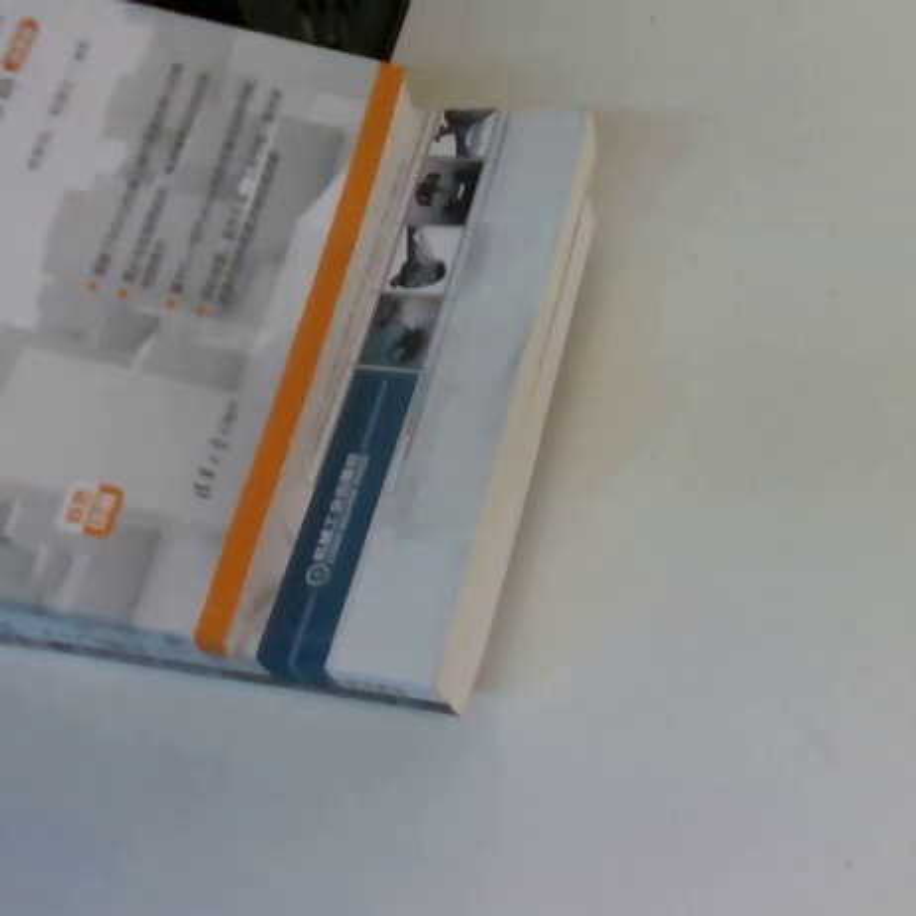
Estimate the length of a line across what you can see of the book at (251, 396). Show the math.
True size ≈ 18.7 cm
Endpoints: (207, 673), (308, 49)
Size in pixels = sqrt((308 - 207)^2 + (673 - 49)^2) = 632 px
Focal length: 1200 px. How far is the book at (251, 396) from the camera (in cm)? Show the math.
Distance from the camera = focal length * true size / size in pixels = 1200 * 18.7 / 632 = 35.5 cm
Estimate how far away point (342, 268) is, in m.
0.35
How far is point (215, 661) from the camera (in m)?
0.34
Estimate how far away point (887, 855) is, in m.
0.32
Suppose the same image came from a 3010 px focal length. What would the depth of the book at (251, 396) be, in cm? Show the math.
Distance from the camera = focal length * true size / size in pixels = 3010 * 18.7 / 632 = 89.1 cm
